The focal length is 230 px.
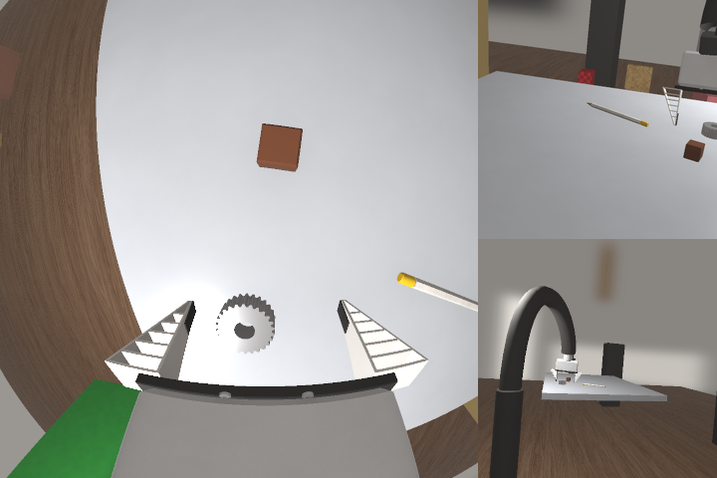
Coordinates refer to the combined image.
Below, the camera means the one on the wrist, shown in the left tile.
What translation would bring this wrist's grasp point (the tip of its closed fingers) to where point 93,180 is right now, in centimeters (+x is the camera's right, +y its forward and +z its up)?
(-70.1, 77.5, 31.1)

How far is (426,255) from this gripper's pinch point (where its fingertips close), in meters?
0.12

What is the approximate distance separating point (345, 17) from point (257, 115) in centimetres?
11.6

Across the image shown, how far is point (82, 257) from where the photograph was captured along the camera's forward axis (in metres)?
1.00

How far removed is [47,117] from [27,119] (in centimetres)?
29.2

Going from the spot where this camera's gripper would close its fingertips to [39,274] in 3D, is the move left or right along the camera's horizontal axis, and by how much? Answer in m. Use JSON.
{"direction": "left", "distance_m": 1.312}

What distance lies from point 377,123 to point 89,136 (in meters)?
1.19

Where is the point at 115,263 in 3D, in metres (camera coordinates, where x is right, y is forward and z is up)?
(-0.567, 0.966, -0.110)

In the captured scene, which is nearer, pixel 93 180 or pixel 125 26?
pixel 125 26

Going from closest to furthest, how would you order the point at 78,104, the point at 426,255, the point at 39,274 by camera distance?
1. the point at 426,255
2. the point at 78,104
3. the point at 39,274

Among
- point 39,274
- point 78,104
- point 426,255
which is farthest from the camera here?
point 39,274

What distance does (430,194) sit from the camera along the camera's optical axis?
12.1 centimetres

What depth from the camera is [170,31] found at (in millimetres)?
128

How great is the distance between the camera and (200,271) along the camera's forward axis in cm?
15.6

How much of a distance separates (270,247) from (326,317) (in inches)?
2.53

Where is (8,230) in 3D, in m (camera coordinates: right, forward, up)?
(-1.716, 1.124, 0.061)

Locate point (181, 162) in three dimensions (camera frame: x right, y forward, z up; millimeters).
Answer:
(-38, 145, 50)

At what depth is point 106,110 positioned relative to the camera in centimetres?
14.7

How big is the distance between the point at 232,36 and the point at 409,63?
0.13 metres

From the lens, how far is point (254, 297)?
0.15 meters

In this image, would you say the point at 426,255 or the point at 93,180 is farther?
the point at 93,180

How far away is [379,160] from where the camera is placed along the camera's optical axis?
12.4 centimetres

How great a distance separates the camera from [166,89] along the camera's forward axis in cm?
13.8

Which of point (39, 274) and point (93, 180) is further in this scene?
point (39, 274)

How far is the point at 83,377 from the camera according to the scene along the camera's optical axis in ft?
3.99

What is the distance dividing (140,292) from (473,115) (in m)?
0.31
